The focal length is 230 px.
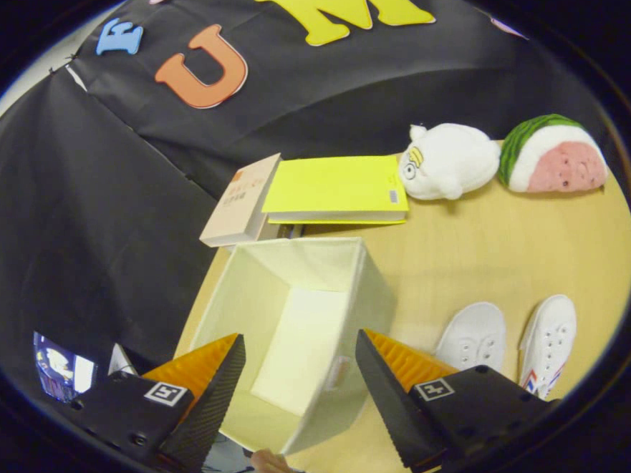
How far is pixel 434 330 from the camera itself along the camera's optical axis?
0.259 metres

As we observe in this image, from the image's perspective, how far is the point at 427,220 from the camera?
36.8 cm

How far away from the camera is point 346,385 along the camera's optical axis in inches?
6.83

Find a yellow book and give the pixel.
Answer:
[336,189]

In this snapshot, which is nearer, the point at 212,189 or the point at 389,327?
the point at 389,327

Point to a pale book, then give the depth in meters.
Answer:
(243, 203), 0.482 meters

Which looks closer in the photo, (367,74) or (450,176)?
(450,176)

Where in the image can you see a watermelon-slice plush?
[551, 157]

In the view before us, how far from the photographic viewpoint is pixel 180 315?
841 millimetres

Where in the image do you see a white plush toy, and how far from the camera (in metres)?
[447, 160], 0.302 metres

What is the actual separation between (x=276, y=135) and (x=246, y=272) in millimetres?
542

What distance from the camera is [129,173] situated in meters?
0.633

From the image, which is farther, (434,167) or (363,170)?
(363,170)

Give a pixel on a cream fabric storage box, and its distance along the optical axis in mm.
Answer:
[235, 300], 298 mm

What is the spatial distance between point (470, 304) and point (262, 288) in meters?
0.313

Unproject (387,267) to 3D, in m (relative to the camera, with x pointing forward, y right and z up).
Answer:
(0.351, 0.115, -0.057)

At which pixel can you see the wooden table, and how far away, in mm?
[479, 242], 299 mm

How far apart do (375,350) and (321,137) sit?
673 millimetres

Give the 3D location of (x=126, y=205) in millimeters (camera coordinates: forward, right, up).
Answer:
(646, -710, 144)

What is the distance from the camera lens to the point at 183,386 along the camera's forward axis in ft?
0.216

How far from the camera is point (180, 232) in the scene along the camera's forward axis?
839 millimetres

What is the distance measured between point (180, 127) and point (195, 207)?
399mm

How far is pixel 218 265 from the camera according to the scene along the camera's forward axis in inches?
23.25
